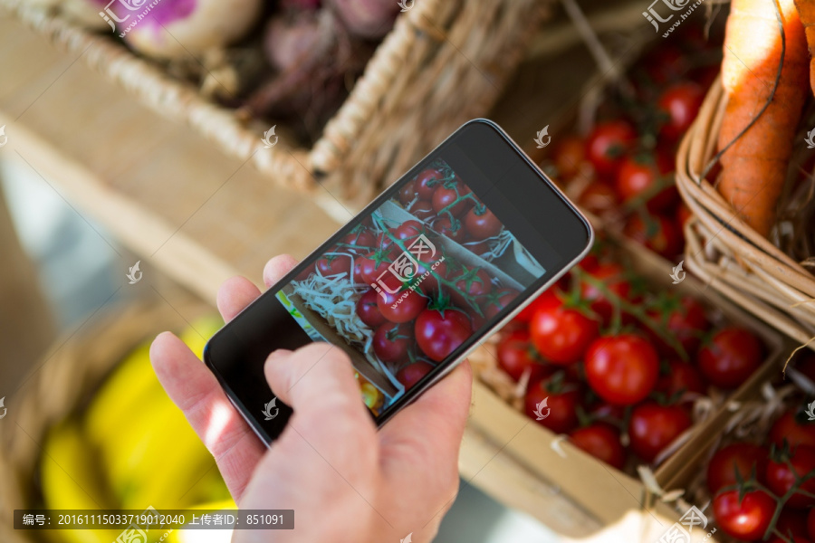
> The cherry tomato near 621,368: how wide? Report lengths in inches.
1.2 inches
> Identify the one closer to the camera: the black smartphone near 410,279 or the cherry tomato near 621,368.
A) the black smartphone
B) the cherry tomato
A
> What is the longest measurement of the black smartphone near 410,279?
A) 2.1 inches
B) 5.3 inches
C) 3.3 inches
B
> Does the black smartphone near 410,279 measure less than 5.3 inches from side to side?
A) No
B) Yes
B
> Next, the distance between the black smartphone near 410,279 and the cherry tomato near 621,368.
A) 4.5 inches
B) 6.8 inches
A
